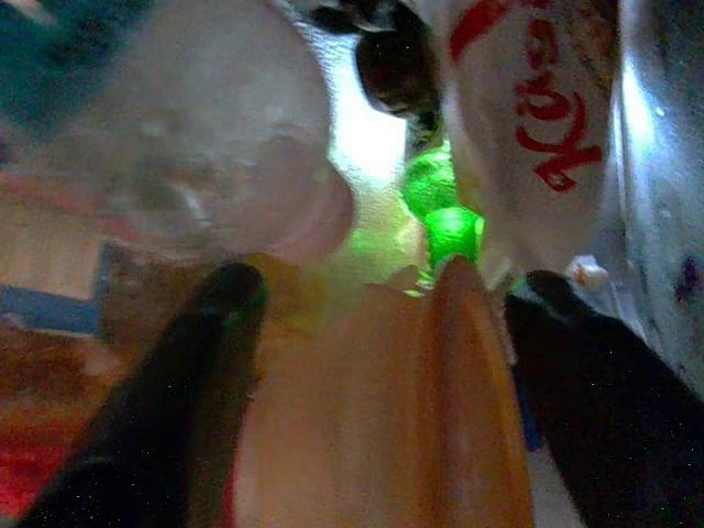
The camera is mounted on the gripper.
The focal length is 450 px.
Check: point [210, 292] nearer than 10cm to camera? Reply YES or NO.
YES
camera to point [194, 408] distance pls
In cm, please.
6.1cm
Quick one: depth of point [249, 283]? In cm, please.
9.0cm
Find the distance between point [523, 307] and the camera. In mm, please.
92mm
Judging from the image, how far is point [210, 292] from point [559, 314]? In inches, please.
2.5in
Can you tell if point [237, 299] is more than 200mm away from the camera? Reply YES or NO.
NO
